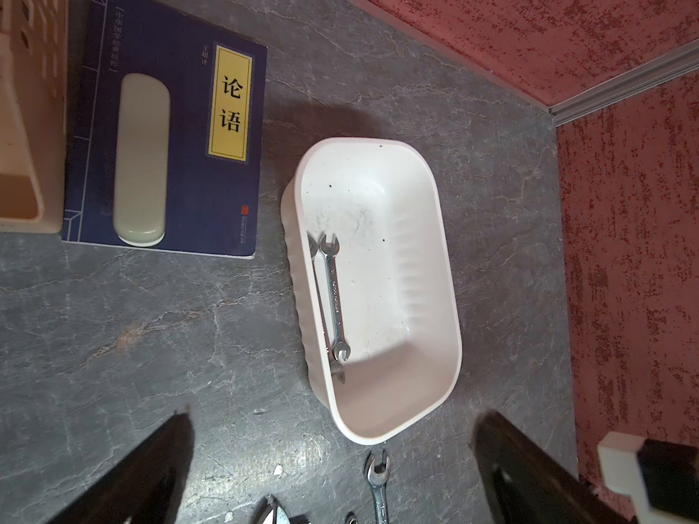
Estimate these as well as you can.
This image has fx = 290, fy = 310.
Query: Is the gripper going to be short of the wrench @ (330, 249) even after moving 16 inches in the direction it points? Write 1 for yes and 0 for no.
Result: 0
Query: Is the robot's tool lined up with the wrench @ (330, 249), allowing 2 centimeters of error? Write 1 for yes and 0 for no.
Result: 0
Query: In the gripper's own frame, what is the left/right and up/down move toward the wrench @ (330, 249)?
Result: left 0.2 inches; down 1.6 inches
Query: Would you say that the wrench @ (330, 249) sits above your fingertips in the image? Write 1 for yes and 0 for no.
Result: 1
